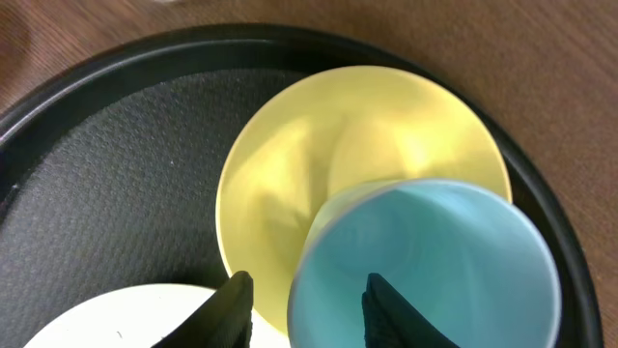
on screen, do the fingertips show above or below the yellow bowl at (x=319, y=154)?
In the shot, the fingertips are below the yellow bowl at (x=319, y=154).
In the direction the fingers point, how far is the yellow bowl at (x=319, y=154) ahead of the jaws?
Looks like 8.5 centimetres.
